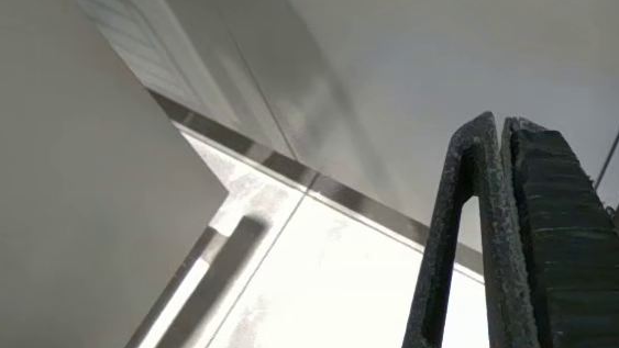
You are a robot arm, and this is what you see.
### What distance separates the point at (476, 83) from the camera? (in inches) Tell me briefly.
17.8 inches or so.

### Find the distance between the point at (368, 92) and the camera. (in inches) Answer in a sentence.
The depth is 21.8 inches.

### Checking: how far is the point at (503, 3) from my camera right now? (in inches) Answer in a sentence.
I'd estimate 14.3 inches.

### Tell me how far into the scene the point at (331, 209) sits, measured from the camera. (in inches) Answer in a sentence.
The camera is 35.4 inches from the point at (331, 209).

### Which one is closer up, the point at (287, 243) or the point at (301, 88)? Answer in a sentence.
The point at (301, 88) sits closer.

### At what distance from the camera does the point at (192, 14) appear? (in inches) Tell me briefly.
24.1 inches or so.

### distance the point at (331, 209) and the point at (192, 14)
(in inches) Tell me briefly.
About 14.1 inches, straight-line.

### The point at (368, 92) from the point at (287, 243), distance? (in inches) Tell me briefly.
Roughly 14.9 inches in a straight line.

